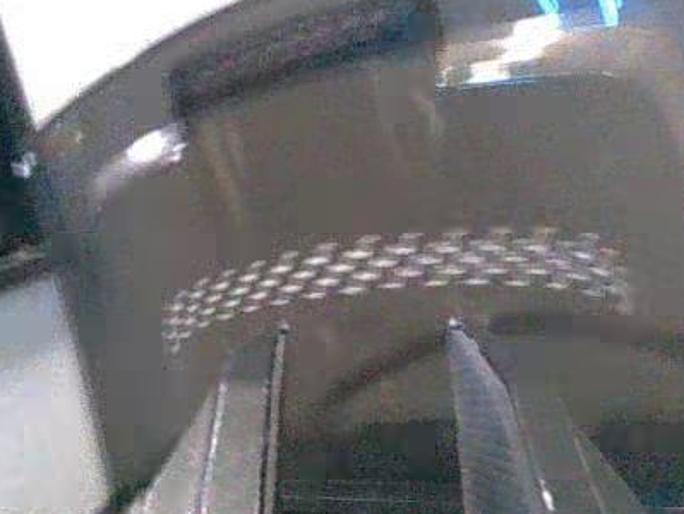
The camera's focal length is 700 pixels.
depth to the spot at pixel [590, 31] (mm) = 301
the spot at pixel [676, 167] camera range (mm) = 301
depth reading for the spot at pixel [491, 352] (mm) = 96
